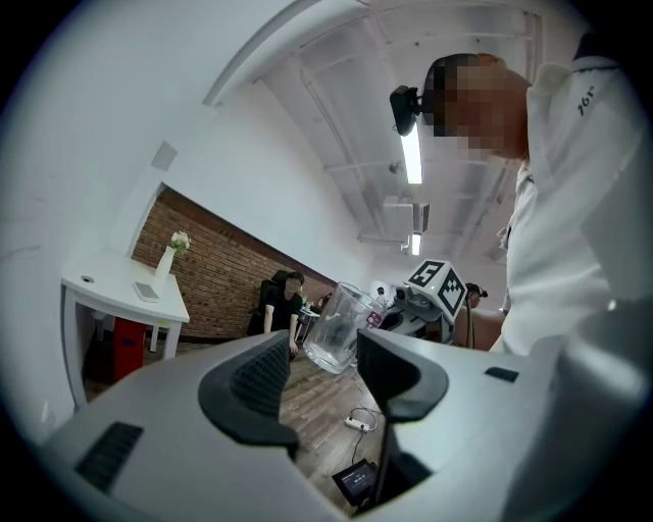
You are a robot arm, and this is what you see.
What is the depth separation between the spot at x=442, y=219 and the spot at x=359, y=231, the farther of the two (centimeters)? Answer in JSON.

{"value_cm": 106}

Next, the distance between the spot at x=442, y=219 and the tilted cup located at x=334, y=329. In centimeters, please. Answer in JSON.

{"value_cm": 398}

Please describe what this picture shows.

A wide-angle view from a gripper shows a clear cup between its black jaws in a white-walled room, with a person in a white top close by and another person in dark clothing seated in the background.

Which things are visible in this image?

The image shows two people, a clear cup, gripper jaws, a white table with a vase of flowers, a brick wall panel, a power strip and a cube with black-and-white markers.

Let me check the distance from the spot at x=359, y=231 to the spot at x=408, y=140. In centimeters, please. Answer in JSON.

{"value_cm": 274}

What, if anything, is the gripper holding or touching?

The gripper appears to be holding a clear, transparent cup between its black jaws.

